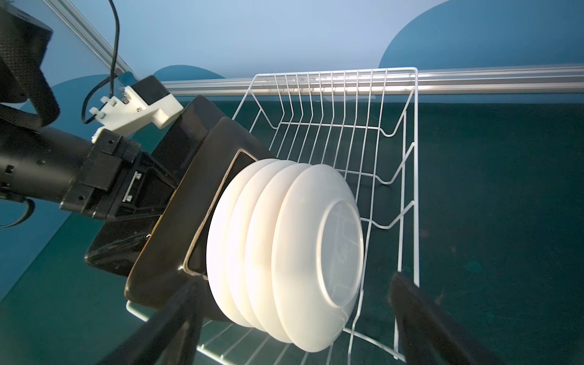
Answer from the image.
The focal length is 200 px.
The surface at <332, 270> is at a depth of 23 centimeters.
From the viewpoint of this photo, the black-backed square plate at <110, 249> is 20 centimeters away.
Looking through the camera, the surface at <219, 53> is about 52 centimeters away.
